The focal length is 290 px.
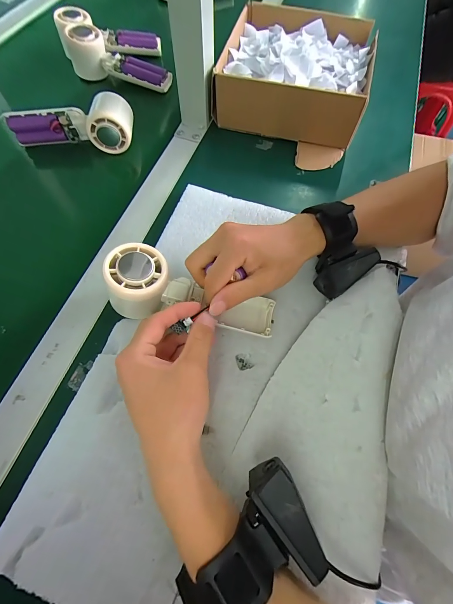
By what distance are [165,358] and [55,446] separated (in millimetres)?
116

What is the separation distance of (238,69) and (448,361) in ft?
1.413

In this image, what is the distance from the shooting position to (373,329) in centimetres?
28.2

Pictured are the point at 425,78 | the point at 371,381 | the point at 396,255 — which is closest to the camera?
the point at 371,381

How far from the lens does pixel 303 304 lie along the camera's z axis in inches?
12.10

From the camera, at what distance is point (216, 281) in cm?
24.9

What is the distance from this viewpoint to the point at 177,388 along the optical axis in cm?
19.7

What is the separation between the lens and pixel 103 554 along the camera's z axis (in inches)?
8.50

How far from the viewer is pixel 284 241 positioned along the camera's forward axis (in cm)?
26.2

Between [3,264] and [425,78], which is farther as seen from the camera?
[425,78]

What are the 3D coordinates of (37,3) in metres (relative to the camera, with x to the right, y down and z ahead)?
(-0.441, -0.696, 0.668)

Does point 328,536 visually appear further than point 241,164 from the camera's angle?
No

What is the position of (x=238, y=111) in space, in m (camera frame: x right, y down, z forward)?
(0.017, -0.269, 0.405)

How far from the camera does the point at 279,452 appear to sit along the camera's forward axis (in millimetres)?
245

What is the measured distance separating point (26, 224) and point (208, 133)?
41.7cm

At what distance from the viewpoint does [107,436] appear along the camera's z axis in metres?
0.249

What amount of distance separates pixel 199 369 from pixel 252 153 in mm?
341

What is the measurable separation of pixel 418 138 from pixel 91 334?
1290 mm

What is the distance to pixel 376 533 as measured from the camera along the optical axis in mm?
227

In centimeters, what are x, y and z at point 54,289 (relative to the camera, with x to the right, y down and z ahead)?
(-37.9, -2.7, 63.3)

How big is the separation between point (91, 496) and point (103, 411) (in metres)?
0.064

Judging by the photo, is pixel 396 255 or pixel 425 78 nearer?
pixel 396 255

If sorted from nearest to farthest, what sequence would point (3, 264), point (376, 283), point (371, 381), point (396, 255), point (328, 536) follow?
point (328, 536)
point (371, 381)
point (376, 283)
point (396, 255)
point (3, 264)
